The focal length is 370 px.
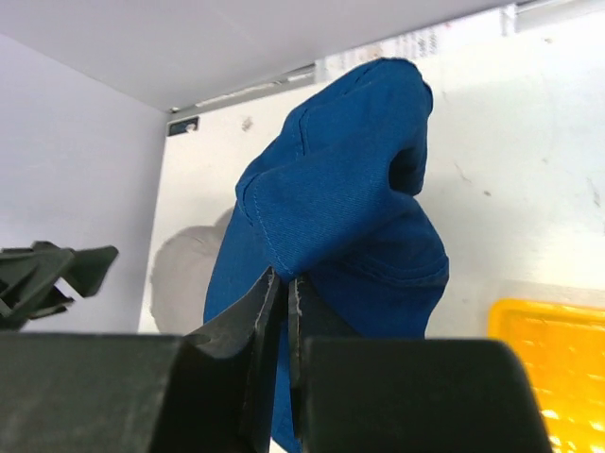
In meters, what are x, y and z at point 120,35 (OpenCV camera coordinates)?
(-0.322, -0.349, 0.647)

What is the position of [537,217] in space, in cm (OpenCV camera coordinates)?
(28.1, -1.7, 43.9)

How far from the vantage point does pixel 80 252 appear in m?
0.449

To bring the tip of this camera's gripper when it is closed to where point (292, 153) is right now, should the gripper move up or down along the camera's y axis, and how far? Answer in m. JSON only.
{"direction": "up", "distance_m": 0.054}

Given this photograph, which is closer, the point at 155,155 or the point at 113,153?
the point at 113,153

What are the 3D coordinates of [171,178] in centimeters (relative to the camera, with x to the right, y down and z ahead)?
(-30.6, -12.5, 86.2)

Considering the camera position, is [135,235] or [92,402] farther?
[135,235]

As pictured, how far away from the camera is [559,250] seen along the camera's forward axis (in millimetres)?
421

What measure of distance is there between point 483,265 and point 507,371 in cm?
48.1

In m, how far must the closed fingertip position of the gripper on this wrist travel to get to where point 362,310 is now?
0.036

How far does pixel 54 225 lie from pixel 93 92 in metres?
0.298

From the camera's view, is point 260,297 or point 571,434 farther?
point 571,434

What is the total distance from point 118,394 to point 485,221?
19.93 inches

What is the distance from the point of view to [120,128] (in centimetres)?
84.4

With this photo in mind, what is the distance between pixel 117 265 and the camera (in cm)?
84.8

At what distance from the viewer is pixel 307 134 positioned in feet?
0.569

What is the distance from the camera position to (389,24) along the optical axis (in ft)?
1.896

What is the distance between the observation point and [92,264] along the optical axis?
0.451 meters

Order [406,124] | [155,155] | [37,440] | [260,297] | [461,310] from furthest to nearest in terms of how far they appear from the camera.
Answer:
[155,155], [461,310], [406,124], [260,297], [37,440]

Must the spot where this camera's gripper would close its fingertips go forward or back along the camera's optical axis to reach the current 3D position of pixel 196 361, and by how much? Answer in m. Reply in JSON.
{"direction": "back", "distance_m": 0.111}

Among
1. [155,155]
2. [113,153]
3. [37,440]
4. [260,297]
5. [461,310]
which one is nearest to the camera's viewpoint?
[37,440]

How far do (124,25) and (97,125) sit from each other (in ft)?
0.860

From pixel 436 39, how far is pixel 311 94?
223mm

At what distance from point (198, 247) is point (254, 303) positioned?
34.2 cm

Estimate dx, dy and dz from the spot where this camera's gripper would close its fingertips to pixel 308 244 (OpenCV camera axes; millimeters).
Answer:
(8, -12, -20)

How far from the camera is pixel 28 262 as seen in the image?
381mm

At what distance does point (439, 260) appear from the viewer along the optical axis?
0.533ft
